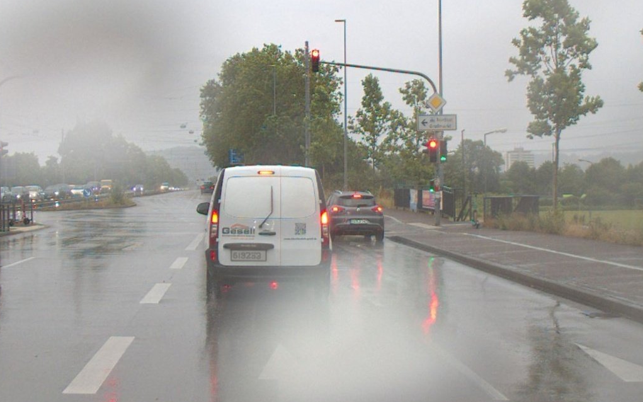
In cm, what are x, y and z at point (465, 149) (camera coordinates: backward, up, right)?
(-3984, 190, 561)

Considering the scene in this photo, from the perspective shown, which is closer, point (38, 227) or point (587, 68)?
point (587, 68)

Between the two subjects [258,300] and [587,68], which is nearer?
[258,300]

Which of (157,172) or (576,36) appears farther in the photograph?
(576,36)

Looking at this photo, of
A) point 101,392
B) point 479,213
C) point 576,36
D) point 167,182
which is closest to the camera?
point 101,392

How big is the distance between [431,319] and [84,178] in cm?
3119

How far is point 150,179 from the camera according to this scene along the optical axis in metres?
13.6

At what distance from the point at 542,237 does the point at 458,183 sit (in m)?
13.2

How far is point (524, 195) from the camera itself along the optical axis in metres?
40.6

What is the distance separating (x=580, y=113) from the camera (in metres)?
32.4

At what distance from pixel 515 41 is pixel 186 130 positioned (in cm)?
2201

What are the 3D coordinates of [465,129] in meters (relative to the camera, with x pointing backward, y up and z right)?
(-39.61, 2.64, 5.57)

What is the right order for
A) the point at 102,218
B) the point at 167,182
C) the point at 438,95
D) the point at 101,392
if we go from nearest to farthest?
the point at 101,392 → the point at 167,182 → the point at 438,95 → the point at 102,218

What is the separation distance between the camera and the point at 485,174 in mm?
39682

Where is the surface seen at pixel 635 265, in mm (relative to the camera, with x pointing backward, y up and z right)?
(-18068, -1079, 5529)

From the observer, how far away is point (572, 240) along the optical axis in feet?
81.9

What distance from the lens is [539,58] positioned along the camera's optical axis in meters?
33.4

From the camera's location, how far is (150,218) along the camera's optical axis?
13.4m

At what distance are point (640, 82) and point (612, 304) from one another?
10031 mm

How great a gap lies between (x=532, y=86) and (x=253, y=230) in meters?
22.0

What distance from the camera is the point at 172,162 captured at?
1352cm

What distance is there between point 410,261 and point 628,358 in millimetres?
30494

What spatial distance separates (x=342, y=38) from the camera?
130 feet
